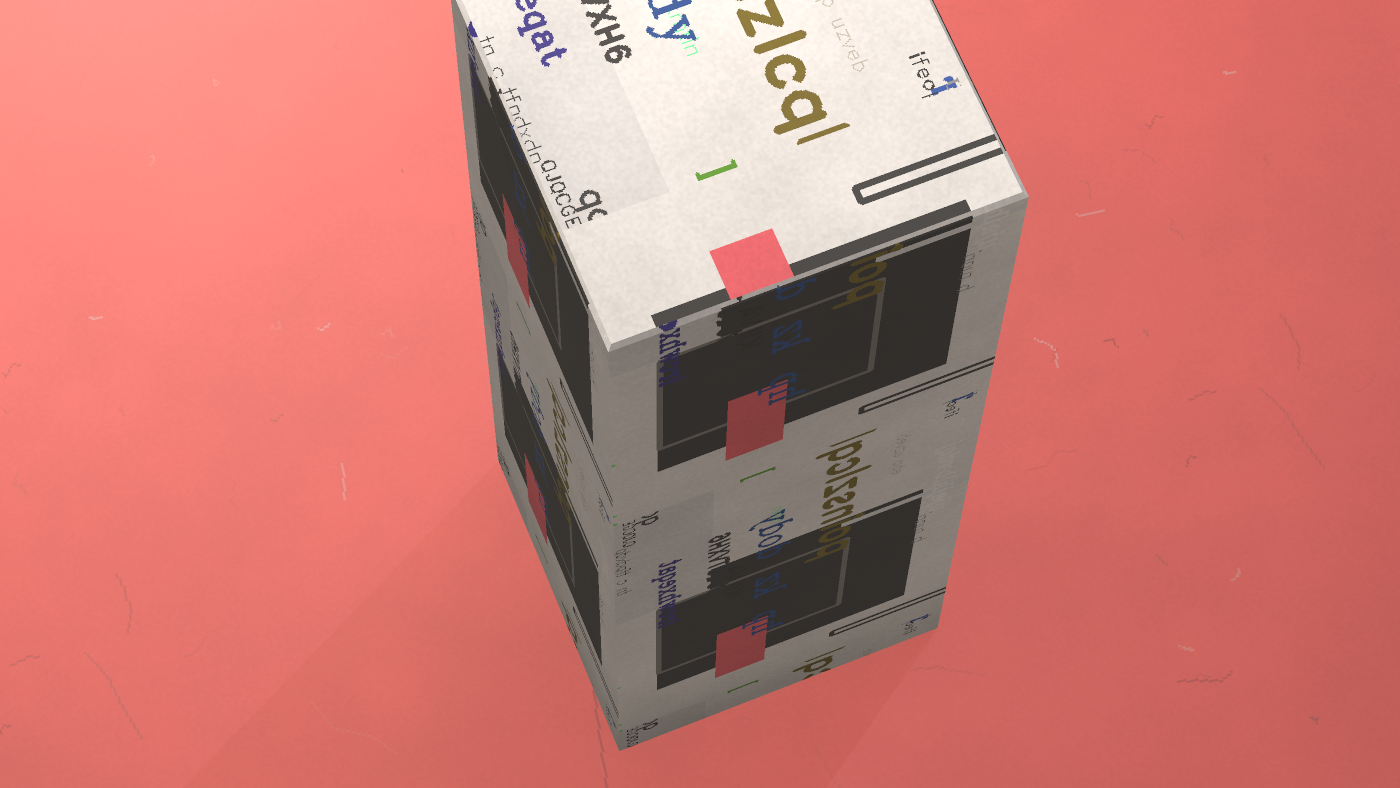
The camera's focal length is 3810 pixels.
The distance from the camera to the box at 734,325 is 582 mm.
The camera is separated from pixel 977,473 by 783 mm.
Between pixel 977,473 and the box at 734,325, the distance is 209 mm.
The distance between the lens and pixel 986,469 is 783 mm.
